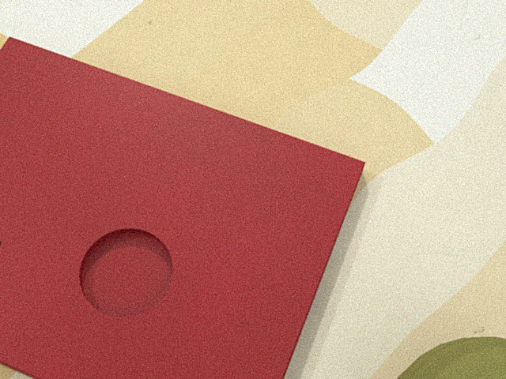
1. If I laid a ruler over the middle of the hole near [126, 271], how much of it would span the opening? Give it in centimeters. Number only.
3.4
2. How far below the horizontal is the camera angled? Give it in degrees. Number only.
65
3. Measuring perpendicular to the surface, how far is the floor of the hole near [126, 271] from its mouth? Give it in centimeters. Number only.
0.4
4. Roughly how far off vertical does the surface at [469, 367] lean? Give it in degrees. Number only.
47
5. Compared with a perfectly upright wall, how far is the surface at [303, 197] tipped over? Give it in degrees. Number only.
90
